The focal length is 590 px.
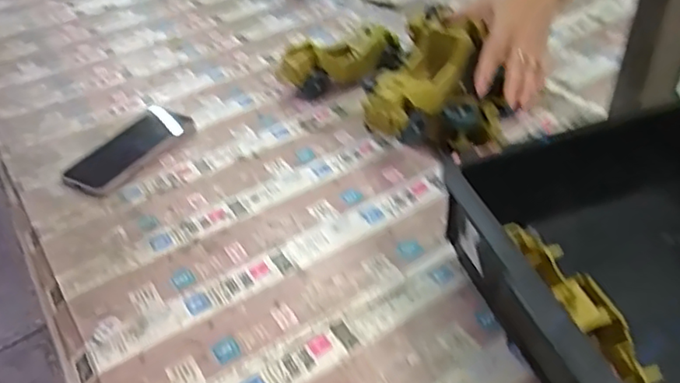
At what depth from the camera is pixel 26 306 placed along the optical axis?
4.549 feet

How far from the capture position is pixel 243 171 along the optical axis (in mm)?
659

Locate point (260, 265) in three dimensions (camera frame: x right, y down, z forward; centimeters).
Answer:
(-7.5, 6.9, 55.2)

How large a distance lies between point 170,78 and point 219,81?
8.1 cm

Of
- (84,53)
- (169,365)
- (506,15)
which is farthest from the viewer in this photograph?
(84,53)

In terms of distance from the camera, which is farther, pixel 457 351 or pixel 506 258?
pixel 457 351

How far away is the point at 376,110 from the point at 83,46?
61.4 centimetres

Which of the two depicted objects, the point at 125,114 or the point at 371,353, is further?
the point at 125,114

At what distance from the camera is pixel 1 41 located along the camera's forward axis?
99.2 centimetres

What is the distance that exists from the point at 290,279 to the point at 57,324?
0.696 ft

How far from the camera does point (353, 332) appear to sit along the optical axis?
1.601ft

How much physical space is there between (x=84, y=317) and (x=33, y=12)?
0.817 meters

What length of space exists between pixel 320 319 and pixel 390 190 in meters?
0.177

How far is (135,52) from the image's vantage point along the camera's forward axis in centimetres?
93.5

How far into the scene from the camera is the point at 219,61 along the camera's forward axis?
2.912ft

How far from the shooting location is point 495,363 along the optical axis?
46.3 cm

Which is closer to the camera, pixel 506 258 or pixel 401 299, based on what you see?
pixel 506 258

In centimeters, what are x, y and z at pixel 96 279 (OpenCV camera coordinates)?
(-22.8, 8.2, 55.0)

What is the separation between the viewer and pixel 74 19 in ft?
3.418

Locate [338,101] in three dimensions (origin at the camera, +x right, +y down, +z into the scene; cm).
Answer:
(-0.3, -11.7, 77.1)

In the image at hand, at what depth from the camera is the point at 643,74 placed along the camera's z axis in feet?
1.941

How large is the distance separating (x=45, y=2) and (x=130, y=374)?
3.039ft

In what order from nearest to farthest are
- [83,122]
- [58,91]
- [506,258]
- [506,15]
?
[506,258] < [506,15] < [83,122] < [58,91]
